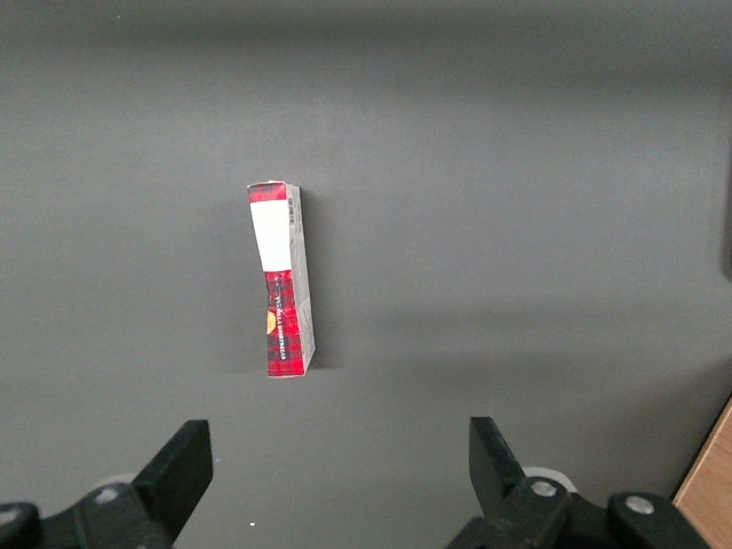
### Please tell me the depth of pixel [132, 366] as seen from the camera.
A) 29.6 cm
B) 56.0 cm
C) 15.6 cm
B

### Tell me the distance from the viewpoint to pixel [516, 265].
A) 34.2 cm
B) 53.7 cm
B

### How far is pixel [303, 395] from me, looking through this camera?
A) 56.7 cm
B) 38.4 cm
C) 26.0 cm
A

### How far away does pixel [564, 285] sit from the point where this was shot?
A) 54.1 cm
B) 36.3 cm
A

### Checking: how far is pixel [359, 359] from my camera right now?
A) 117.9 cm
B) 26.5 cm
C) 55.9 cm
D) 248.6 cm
C

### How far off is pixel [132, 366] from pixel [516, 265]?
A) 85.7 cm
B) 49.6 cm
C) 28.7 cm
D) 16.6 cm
B

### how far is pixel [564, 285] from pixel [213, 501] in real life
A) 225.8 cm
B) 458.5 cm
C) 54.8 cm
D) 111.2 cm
C

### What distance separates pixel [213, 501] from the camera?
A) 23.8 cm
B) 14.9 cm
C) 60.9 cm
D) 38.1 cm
C

